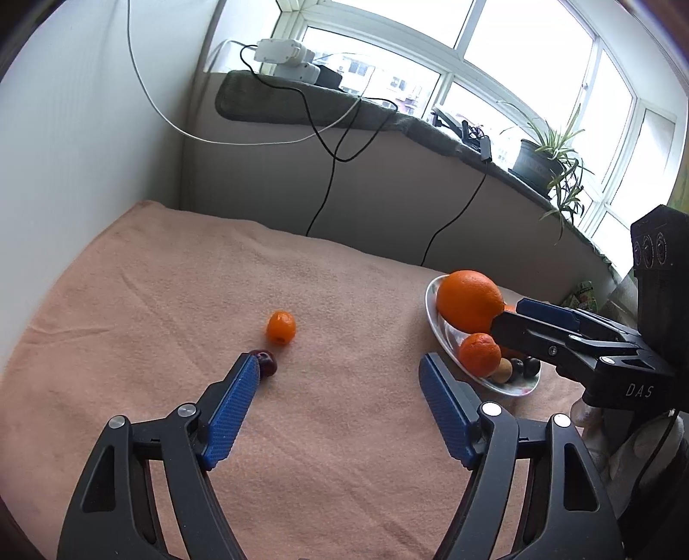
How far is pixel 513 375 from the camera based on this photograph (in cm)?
22.3

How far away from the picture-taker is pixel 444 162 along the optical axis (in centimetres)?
41.1

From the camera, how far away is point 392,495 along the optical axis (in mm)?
135

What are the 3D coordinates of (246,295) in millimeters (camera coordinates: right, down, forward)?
(-85, 9, 234)

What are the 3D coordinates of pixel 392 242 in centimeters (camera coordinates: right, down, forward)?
(10.4, -8.6, 50.6)

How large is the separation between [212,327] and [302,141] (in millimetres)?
325

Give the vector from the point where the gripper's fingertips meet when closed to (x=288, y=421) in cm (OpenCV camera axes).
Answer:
(-3.4, 5.8, 3.3)

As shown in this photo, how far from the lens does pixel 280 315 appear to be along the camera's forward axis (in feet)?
0.68

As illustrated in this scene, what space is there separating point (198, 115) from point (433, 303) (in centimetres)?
46.1

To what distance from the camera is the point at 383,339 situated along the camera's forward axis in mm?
247

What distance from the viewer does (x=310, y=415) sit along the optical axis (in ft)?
0.56

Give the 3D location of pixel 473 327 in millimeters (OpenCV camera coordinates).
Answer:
(135, 41, 239)

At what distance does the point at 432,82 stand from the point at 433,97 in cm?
8.3

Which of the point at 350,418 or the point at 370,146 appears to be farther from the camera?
the point at 370,146

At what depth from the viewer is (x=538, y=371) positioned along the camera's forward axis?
229 millimetres

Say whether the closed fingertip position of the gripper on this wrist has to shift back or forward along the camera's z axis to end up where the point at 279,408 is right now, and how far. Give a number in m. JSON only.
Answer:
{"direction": "forward", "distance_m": 0.038}

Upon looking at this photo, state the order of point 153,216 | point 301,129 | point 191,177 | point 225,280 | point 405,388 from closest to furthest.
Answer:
point 405,388
point 225,280
point 153,216
point 301,129
point 191,177

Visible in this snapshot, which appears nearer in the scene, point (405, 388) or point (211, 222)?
point (405, 388)

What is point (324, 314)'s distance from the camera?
0.25 m

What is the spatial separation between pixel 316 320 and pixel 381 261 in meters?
0.15

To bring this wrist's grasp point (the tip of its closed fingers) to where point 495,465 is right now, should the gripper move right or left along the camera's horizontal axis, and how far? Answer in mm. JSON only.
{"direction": "right", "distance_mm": 40}

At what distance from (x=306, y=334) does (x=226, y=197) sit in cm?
33.7

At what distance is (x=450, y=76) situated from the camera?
839 mm

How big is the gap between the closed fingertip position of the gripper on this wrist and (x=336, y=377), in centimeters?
8.2

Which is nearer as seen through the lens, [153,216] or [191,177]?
[153,216]

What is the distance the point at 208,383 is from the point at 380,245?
41.6 centimetres

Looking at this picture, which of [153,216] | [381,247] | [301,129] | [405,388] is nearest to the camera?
[405,388]
